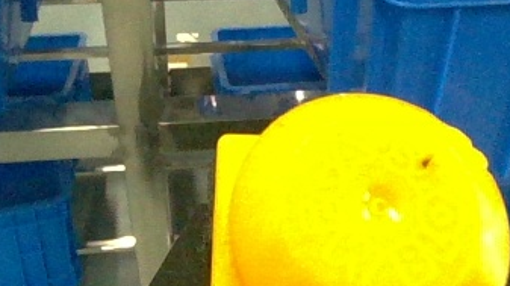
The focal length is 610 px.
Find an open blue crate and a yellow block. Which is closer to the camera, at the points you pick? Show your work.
Open blue crate: at (498, 5), depth ≈ 37.7 cm
Yellow block: at (362, 283), depth ≈ 5.9 cm
Compare the depths: 5.9 < 37.7
Closer to the camera: yellow block
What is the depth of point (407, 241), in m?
0.06
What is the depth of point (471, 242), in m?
0.06
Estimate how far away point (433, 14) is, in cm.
37.6
